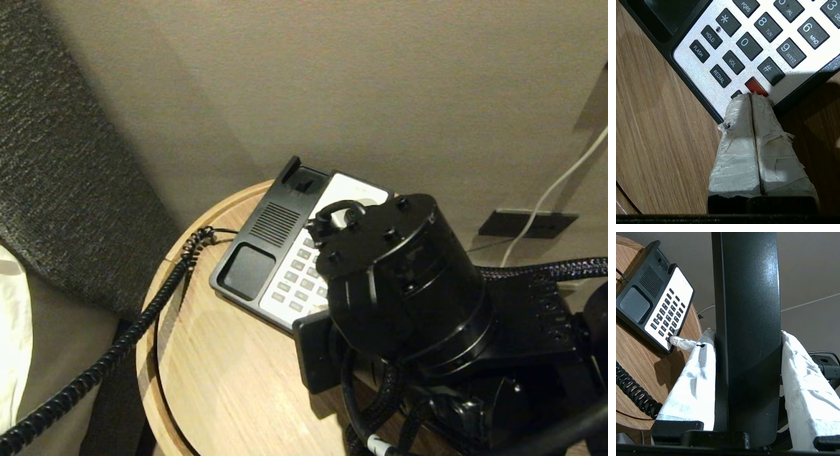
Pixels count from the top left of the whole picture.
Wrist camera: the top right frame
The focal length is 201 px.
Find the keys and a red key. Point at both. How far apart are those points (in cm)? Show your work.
Keys: at (767, 26), depth ≈ 11.7 cm
Red key: at (756, 87), depth ≈ 12.7 cm
Difference in the image plane ≈ 3.5 cm
Depth difference = 12.7 − 11.7 = 1.0 cm
Straight-line distance = √(difference in the image plane² + depth difference²) = √(3.5² + 1.0²) = 3.6 cm
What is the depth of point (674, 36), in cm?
14.3
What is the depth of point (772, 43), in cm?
11.9
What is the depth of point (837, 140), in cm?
14.8
